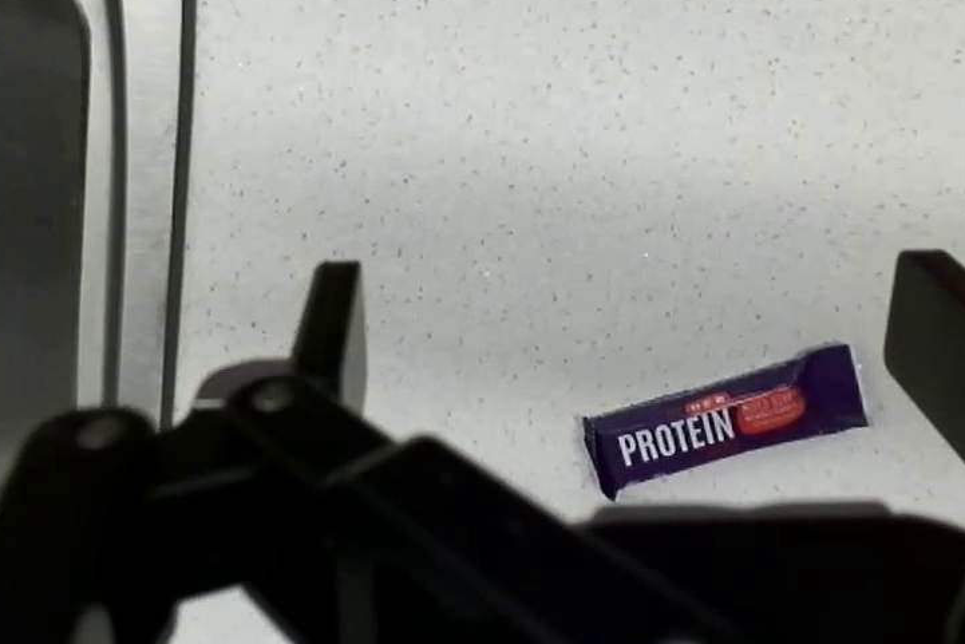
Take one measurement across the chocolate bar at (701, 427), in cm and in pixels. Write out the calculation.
True size ≈ 13.8 cm
Opposite edges: (591, 459), (858, 382)
Size in the image = √((858 − 591)² + (459 − 382)²) = 278 px
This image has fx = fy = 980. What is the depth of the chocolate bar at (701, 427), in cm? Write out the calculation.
Distance from the camera = focal length × true size ÷ size in the image = 980 × 13.8 ÷ 278 = 48.6 cm
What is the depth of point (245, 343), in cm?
49.6
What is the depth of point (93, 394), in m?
0.505
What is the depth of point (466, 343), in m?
0.496
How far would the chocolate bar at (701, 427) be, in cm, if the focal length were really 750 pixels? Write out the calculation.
Distance from the camera = focal length × true size ÷ size in the image = 750 × 13.8 ÷ 278 = 37.2 cm
